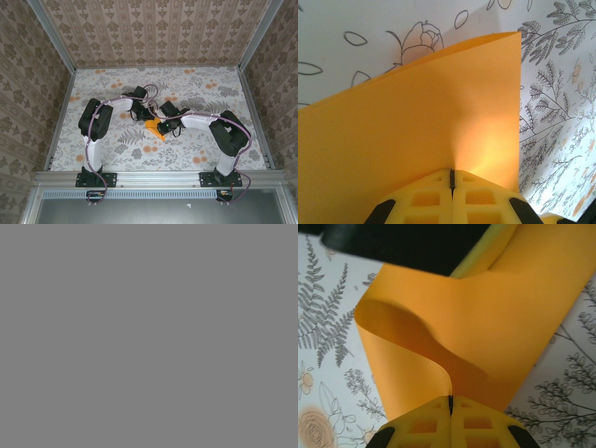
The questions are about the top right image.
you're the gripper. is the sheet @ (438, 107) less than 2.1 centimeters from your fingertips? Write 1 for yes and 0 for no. 0
